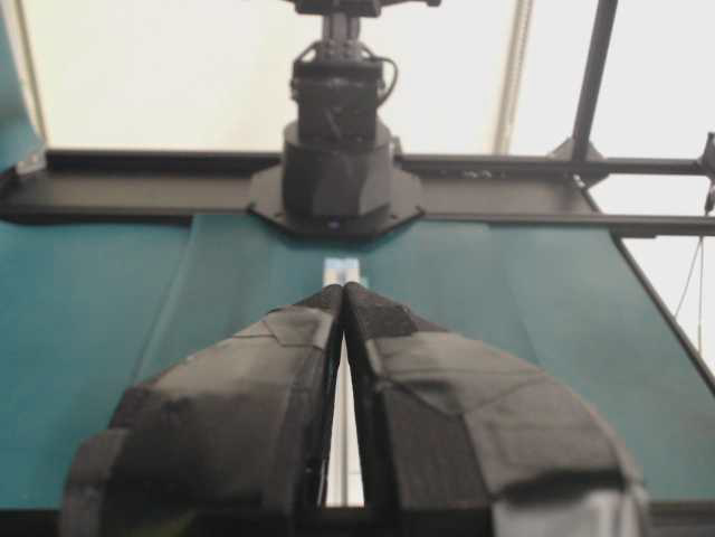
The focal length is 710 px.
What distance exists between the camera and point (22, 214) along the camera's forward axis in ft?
2.16

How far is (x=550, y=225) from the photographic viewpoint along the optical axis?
0.67 m
